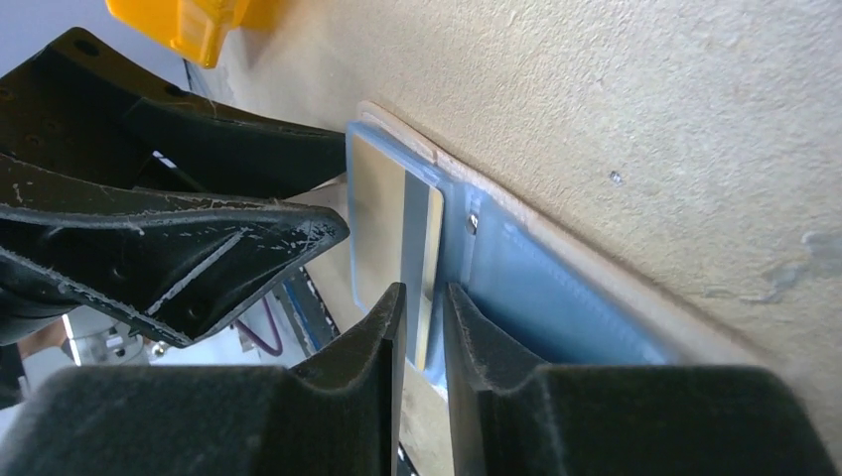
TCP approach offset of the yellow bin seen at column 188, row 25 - 19.0 cm
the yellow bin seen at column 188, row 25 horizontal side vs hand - left
